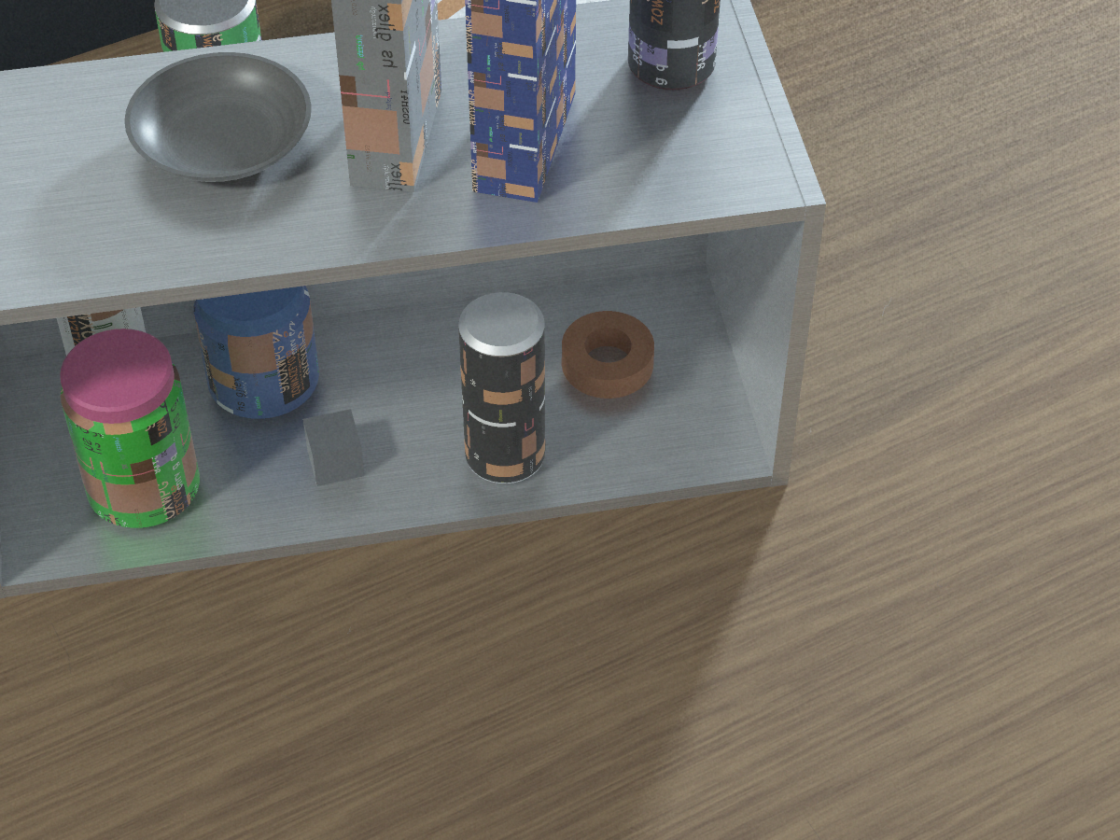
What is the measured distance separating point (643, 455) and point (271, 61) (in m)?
0.361

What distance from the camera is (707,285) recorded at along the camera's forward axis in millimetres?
1517

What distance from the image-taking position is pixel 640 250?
1.506m

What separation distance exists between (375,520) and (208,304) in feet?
0.575

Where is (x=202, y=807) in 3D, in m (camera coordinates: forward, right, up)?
(1.261, -0.211, -0.229)

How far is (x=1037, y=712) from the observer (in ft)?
4.279

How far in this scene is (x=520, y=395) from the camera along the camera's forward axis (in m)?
1.332

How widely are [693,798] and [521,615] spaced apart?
0.167m

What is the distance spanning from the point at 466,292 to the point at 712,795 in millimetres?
424

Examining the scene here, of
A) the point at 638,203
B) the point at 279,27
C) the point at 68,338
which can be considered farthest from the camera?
the point at 279,27

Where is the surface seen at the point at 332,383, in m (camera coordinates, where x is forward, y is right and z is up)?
(1.458, -0.155, 0.025)

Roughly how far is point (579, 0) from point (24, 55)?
1.677ft

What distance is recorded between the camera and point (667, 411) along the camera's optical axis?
4.732 feet

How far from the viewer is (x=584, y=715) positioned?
4.272ft

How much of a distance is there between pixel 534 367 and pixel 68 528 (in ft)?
1.059

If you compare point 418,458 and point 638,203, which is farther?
point 418,458

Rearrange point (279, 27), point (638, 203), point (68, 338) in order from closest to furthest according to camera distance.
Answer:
1. point (638, 203)
2. point (68, 338)
3. point (279, 27)

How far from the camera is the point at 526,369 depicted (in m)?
1.317

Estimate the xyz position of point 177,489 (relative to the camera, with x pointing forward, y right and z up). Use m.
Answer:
(1.362, -0.244, -0.044)

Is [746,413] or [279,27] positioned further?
[279,27]

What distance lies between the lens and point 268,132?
1.250m

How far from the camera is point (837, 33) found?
1711 millimetres

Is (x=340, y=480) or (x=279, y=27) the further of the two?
(x=279, y=27)
